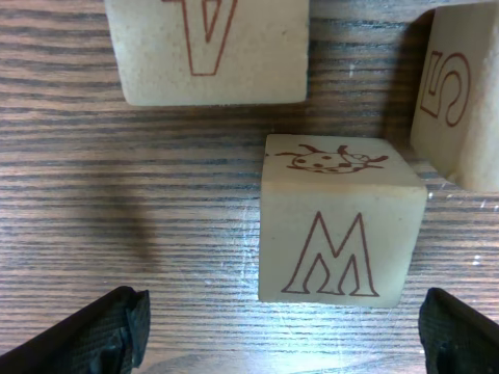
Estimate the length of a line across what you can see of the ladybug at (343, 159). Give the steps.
Real span ≈ 2.0 cm
Endpoints: (293, 158), (384, 160)
Apparent span = sqrt((384 - 293)^2 + (160 - 158)^2) = 91 px
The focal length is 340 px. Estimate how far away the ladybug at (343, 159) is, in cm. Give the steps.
Distance = focal length * real span / apparent span = 340 * 2.0 / 91 = 7.5 cm
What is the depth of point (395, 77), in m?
0.08
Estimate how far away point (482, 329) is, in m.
0.07
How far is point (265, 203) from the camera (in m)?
0.06
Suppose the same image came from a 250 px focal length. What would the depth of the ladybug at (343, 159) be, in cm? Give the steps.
Distance = focal length * real span / apparent span = 250 * 2.0 / 91 = 5.5 cm
